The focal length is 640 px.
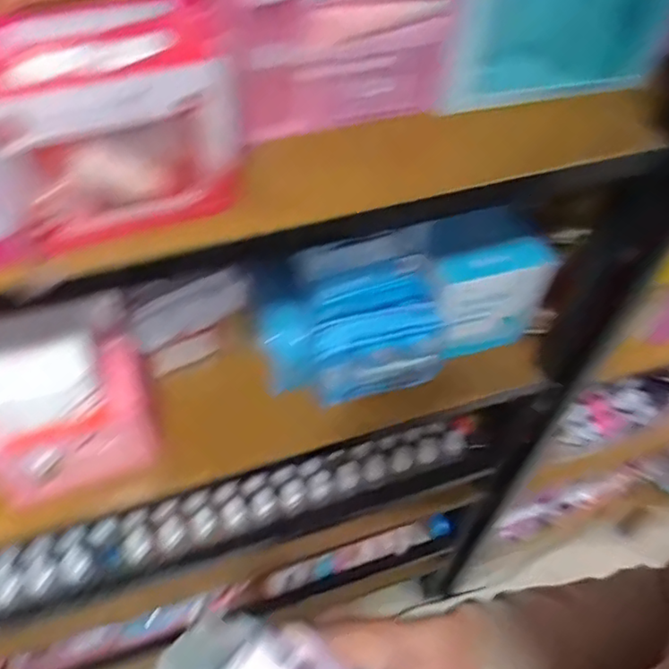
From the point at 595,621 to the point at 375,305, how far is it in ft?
1.16

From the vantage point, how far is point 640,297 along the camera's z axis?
2.551ft

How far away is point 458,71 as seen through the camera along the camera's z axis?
768mm

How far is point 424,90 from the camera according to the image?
0.52 m

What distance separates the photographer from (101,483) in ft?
2.16

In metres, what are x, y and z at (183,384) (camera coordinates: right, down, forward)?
(-0.188, 0.063, 0.792)

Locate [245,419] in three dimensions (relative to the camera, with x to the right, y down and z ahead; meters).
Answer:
(-0.115, 0.111, 0.828)

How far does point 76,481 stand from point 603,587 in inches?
19.38

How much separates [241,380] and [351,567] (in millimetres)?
541

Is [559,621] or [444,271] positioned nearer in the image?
[559,621]

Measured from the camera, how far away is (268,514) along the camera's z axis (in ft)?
2.88

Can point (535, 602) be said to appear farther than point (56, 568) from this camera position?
No

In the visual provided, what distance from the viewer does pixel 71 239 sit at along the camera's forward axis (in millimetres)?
395

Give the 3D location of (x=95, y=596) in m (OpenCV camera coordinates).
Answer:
(-0.330, 0.363, 0.874)

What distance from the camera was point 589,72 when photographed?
64.5cm

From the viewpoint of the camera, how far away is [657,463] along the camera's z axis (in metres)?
1.29

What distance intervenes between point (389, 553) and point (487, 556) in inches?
12.77

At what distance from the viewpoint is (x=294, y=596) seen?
1.18 m

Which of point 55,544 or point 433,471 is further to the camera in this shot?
point 433,471

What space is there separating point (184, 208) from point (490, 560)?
1.22m

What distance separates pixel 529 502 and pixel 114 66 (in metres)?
1.18

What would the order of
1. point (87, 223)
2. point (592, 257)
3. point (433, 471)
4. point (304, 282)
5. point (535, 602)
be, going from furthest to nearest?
point (433, 471)
point (592, 257)
point (304, 282)
point (535, 602)
point (87, 223)

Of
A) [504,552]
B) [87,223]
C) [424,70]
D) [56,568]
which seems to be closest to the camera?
[87,223]
